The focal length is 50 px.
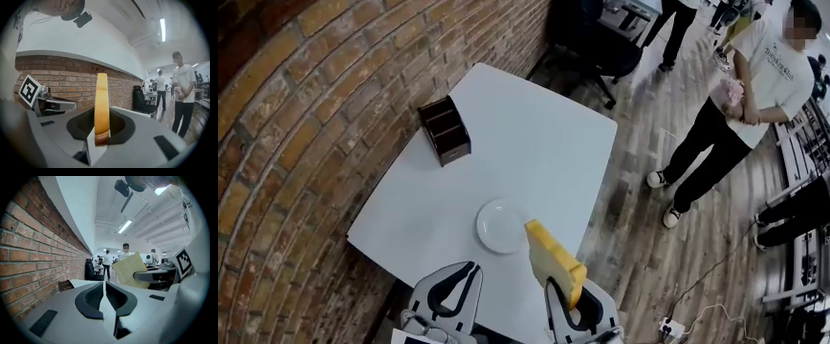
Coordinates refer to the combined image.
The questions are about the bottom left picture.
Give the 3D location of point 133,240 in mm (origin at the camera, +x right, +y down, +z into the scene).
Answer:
(2611, -1645, 3948)

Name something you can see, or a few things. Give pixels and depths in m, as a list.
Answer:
- bread [131, 270]: 0.154 m

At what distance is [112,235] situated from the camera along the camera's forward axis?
3.679 meters

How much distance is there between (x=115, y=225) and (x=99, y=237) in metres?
1.699

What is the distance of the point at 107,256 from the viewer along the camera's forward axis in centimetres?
283.1

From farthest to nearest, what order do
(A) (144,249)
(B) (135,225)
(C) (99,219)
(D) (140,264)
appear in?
(A) (144,249) → (B) (135,225) → (C) (99,219) → (D) (140,264)

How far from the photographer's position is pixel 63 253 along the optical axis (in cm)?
44.0

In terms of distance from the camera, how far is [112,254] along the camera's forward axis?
461.1 cm

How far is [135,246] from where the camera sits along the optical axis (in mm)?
3976

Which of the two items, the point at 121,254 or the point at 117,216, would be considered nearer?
the point at 121,254

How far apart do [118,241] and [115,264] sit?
4.040 m

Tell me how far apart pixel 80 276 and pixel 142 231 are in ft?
14.769

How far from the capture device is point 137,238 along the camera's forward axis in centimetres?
388.5

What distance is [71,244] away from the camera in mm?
590

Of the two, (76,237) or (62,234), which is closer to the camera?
(62,234)

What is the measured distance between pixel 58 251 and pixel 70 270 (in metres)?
0.353

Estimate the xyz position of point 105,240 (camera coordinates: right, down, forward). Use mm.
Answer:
(105, -1382, 3616)

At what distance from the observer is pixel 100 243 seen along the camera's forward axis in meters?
3.565
